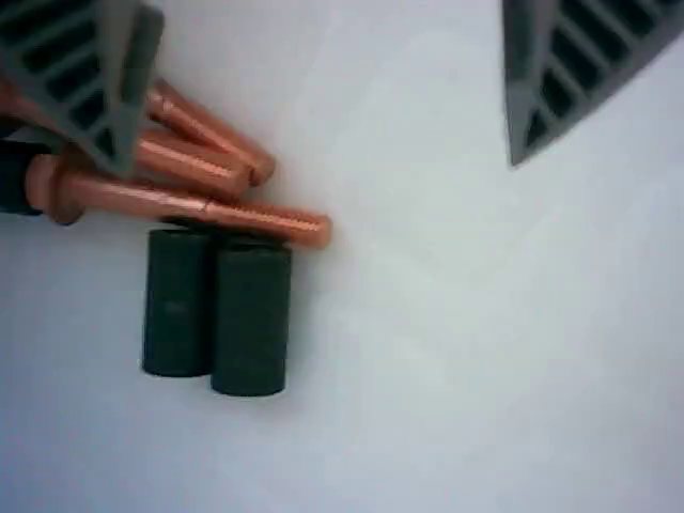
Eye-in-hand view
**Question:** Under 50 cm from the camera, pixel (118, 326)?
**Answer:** Yes

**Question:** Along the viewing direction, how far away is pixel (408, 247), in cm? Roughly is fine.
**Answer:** 26

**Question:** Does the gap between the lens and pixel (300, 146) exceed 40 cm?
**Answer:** No

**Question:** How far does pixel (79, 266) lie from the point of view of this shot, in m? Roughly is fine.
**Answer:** 0.23

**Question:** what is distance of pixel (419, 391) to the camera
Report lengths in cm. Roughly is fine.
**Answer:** 25

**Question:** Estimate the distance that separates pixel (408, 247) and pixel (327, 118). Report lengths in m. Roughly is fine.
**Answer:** 0.08

